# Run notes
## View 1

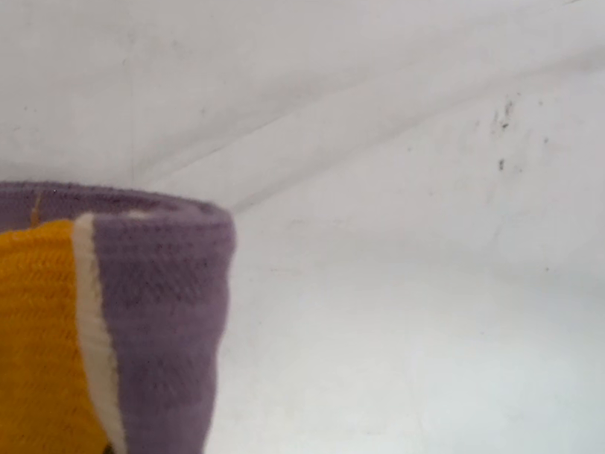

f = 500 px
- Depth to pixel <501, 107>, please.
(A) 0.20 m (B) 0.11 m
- (A)
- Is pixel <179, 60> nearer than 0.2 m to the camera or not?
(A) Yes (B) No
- (A)
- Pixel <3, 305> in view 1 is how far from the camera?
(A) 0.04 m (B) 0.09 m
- (B)
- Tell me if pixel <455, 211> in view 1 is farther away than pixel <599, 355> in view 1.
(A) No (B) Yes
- (A)
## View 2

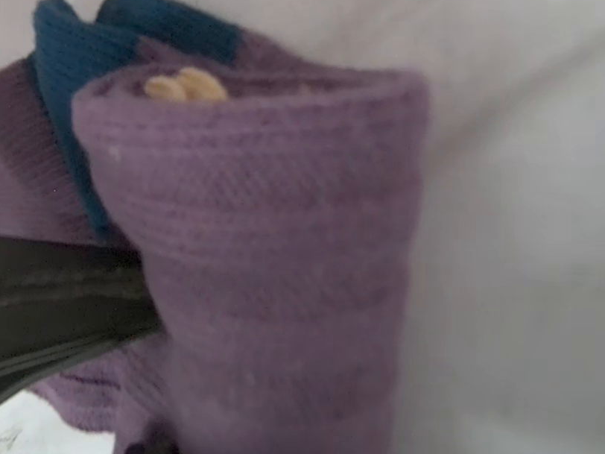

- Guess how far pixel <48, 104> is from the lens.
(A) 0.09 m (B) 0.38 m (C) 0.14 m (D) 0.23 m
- (A)
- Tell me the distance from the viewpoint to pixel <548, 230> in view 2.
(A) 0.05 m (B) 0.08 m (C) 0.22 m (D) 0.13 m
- (B)
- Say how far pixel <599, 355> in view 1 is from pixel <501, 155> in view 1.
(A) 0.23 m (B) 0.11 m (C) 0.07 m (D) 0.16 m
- (B)
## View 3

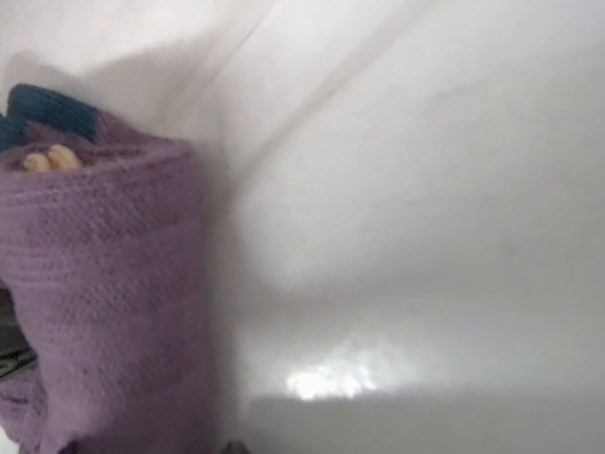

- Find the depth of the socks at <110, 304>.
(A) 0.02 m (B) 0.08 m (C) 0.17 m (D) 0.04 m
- (B)
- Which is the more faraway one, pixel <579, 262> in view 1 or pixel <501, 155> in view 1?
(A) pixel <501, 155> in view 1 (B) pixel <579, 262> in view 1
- (B)
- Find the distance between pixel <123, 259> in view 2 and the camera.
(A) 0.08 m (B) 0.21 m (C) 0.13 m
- (A)
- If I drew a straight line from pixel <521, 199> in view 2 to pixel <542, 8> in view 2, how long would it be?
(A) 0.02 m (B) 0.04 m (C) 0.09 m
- (A)
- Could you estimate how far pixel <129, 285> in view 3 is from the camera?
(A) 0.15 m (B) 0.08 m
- (B)
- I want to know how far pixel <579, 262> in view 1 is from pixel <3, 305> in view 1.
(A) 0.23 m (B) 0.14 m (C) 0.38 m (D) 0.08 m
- (A)
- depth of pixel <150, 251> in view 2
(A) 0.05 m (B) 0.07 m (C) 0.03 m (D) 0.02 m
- (B)
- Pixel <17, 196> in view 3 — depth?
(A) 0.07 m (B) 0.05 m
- (A)
